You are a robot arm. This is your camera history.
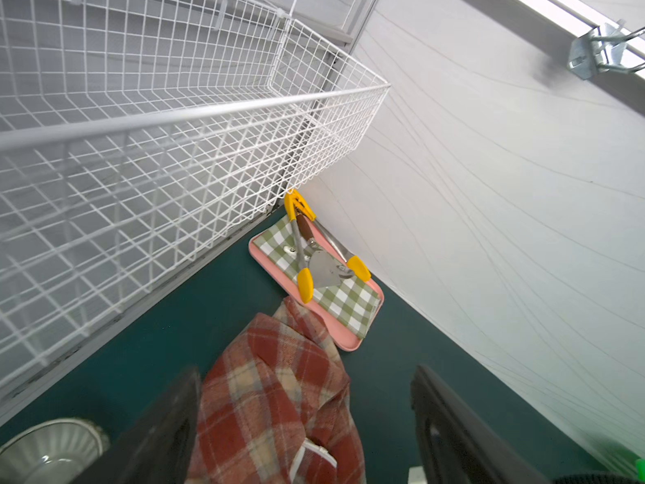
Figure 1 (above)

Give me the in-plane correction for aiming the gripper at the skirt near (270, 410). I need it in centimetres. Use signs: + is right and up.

[-4.9, -27.9]

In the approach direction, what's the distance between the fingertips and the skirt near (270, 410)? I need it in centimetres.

16.7

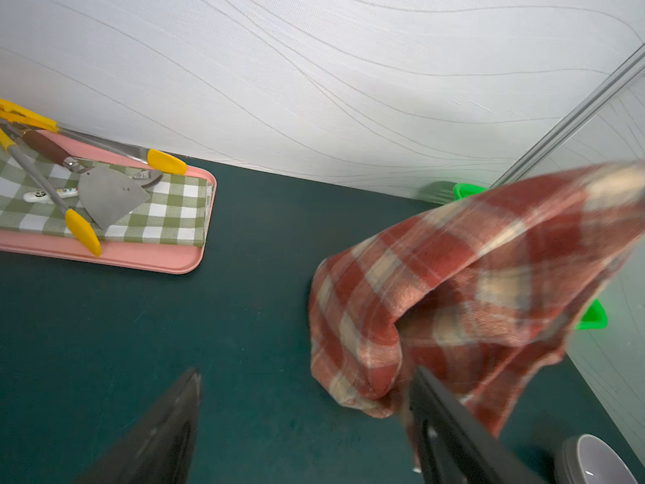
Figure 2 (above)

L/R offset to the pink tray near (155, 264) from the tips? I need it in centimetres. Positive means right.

-22.3

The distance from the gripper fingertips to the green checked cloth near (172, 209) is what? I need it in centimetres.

43.8

